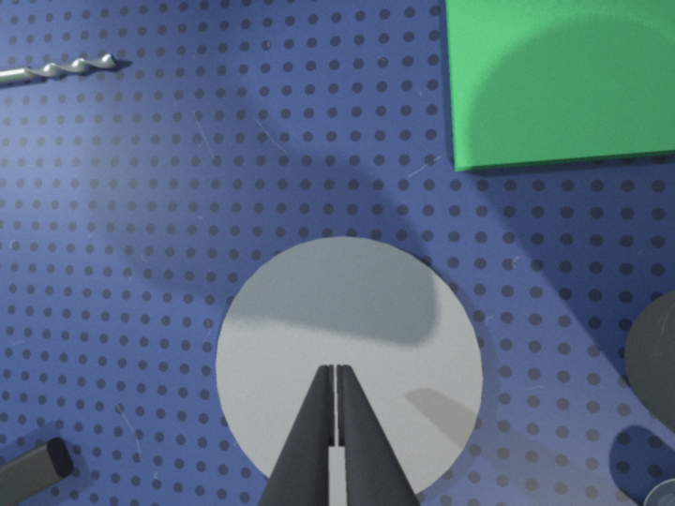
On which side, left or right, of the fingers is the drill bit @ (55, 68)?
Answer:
The answer is left.
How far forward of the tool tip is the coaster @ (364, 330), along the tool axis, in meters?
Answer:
Estimated 0.018 meters.
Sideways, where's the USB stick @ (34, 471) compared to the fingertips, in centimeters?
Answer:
My estimate is 12.7 centimeters left.
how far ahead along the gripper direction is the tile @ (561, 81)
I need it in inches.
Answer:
That'd be 1.8 inches.
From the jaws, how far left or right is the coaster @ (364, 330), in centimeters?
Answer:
1.1 centimeters right, more or less.
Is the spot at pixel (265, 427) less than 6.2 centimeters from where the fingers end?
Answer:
Yep
